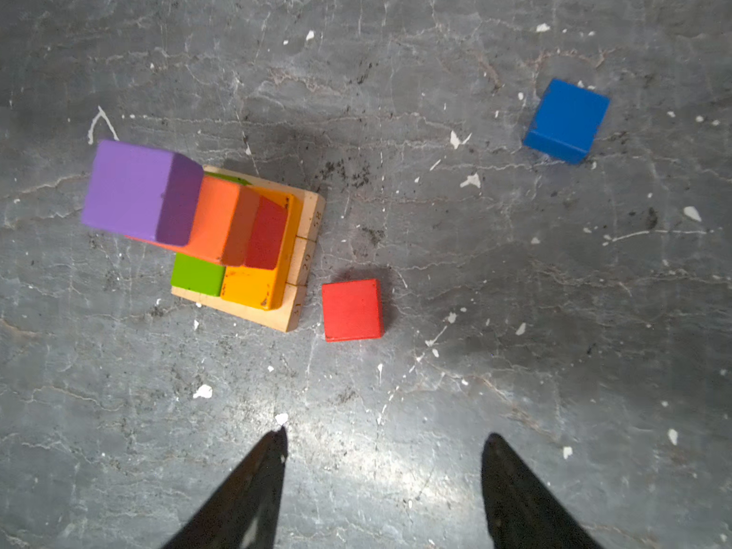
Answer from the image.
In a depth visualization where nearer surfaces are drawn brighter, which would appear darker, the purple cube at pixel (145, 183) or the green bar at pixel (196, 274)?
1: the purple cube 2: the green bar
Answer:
2
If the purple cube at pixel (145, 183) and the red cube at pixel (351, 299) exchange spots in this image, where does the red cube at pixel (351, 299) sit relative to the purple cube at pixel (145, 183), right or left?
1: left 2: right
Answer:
1
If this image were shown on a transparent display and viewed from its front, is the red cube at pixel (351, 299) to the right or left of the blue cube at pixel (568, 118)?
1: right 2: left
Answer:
2
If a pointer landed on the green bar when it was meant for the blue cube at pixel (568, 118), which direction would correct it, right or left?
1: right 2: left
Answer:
1
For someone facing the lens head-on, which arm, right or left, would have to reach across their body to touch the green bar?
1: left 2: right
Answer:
1
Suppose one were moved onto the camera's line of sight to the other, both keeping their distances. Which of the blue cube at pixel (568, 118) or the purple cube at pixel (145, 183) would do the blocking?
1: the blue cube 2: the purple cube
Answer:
2
